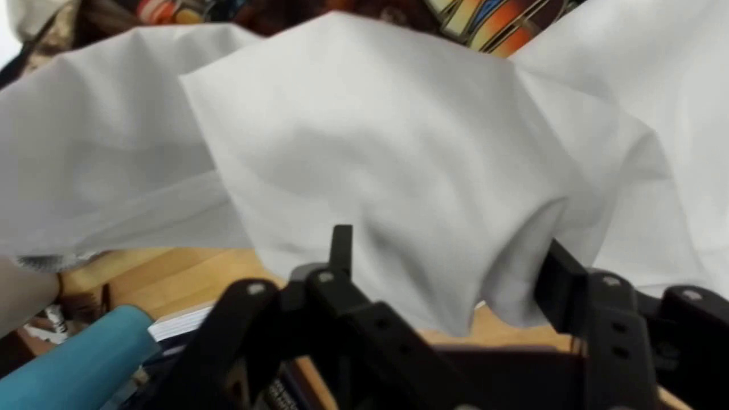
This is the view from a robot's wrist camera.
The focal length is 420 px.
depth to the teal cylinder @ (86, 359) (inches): 16
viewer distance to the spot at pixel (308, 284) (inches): 5
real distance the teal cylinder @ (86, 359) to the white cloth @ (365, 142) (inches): 17
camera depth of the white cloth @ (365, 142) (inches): 5
